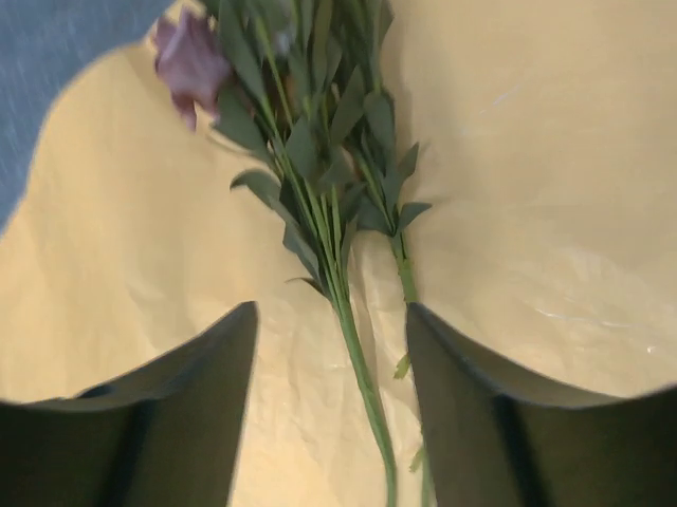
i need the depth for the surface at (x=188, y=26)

18.2 centimeters

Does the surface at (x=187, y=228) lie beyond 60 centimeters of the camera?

No

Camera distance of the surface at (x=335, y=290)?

20.8 centimeters

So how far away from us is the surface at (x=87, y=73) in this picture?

25.5 centimeters

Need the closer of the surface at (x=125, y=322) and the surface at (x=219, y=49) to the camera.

The surface at (x=219, y=49)

